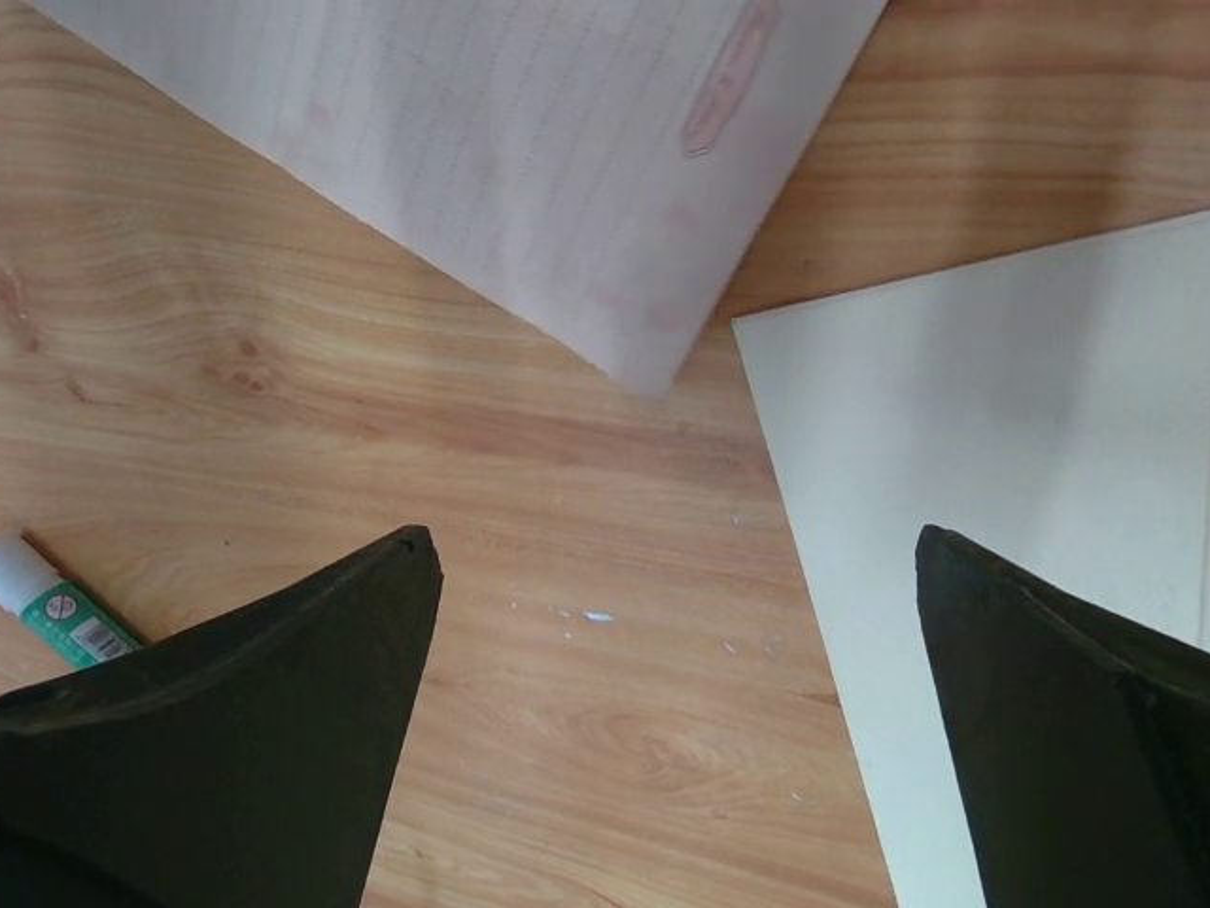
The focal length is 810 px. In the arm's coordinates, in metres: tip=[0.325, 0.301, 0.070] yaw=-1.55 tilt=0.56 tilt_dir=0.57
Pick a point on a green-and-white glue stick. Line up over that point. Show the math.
Green-and-white glue stick: at (8, 568)
Where the gripper would land: (722, 440)
Offset right in the picture ≈ -0.263 m
Offset up in the picture ≈ -0.077 m
Picture right, in the arm's axes = (cos(yaw), sin(yaw)) = (cos(-1.55), sin(-1.55)) = (0.021, -1.000)
Picture up, in the arm's axes = (-sin(yaw), cos(yaw)) = (1.000, 0.021)
Move = offset right × picture right + offset up × picture up = -0.263 × (0.021, -1.000) + (-0.077) × (1.000, 0.021) = (-0.083, 0.261) m
Target = tip + move = (0.325, 0.301) + (-0.083, 0.261) = (0.242, 0.562) m
Length of the move = √((-0.083)² + 0.261²) = 0.274 m
Lined up already (within 0.02 m)? 0.274 ≥ 0.02, so no
